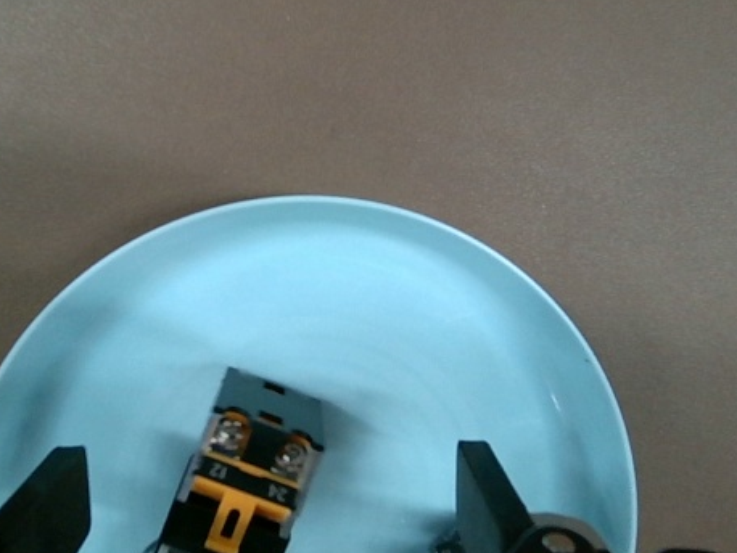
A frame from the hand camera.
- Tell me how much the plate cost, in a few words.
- Can't tell from the photo.
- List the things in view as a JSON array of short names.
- ["plate", "electrical component with screw terminals", "gripper fingers", "brown surface"]
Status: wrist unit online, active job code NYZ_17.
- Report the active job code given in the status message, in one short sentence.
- The active job code is NYZ_17.
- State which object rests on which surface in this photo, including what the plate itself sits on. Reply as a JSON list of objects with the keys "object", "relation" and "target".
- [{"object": "black and orange electrical component", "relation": "on", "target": "light blue plate"}, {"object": "light blue plate", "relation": "on", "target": "brown surface"}]
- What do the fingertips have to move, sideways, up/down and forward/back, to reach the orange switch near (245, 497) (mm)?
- 7 mm left / 3 mm down / 16 mm back.
